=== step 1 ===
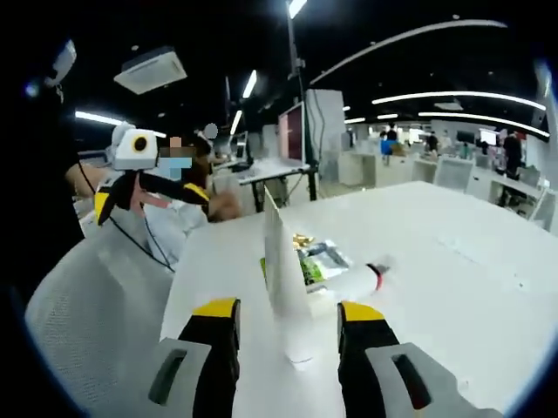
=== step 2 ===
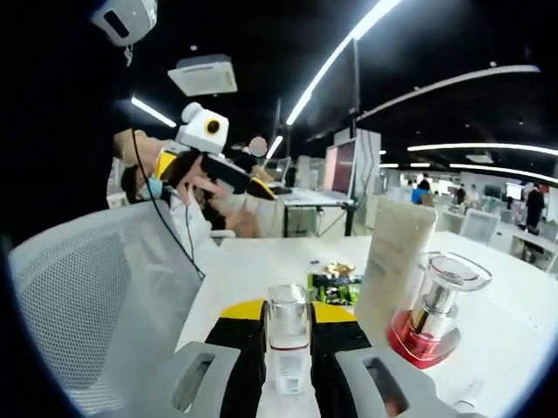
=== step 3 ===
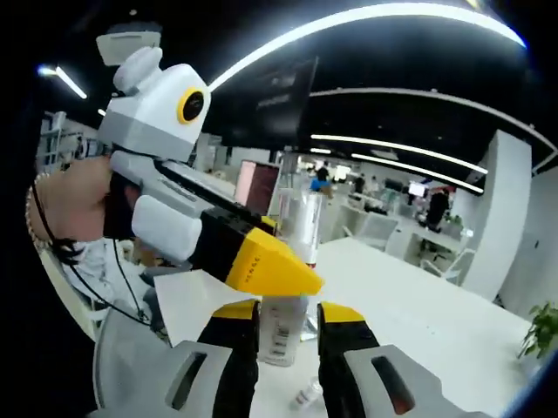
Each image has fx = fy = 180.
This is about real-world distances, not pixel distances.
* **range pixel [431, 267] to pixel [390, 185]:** 165.7 inches
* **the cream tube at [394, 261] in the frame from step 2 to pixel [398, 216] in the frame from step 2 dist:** 1.1 inches
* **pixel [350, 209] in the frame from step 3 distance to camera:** 104.4 inches
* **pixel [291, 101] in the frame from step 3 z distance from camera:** 20.7 inches
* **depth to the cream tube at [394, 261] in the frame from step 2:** 3.7 inches
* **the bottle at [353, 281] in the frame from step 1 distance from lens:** 9.2 inches
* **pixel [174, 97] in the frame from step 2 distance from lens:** 109.3 inches
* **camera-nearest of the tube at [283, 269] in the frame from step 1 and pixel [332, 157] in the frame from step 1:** The tube at [283, 269] in the frame from step 1
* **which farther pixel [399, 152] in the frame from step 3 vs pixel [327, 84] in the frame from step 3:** Pixel [399, 152] in the frame from step 3
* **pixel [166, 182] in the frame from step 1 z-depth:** 9.4 inches
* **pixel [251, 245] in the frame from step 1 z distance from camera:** 17.3 inches
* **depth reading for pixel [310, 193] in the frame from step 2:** 34.6 inches
